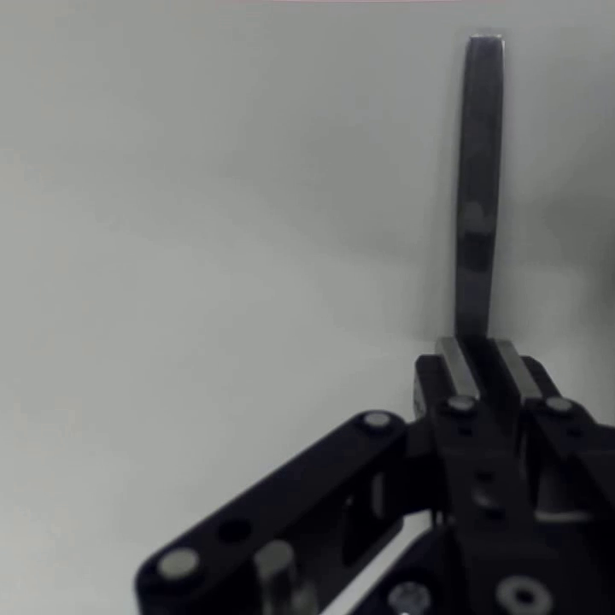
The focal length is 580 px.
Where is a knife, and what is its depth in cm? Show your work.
Location: (480, 161)
Opposite edges: (470, 336), (485, 36)
Apparent size = √((485 − 470)² + (336 − 36)²) = 300 px
True size ≈ 8.2 cm
Distance from the camera = focal length × true size / apparent size = 580 × 8.2 / 300 = 15.9 cm
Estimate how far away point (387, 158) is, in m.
0.167
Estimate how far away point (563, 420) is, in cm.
12.1
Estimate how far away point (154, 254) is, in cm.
17.4
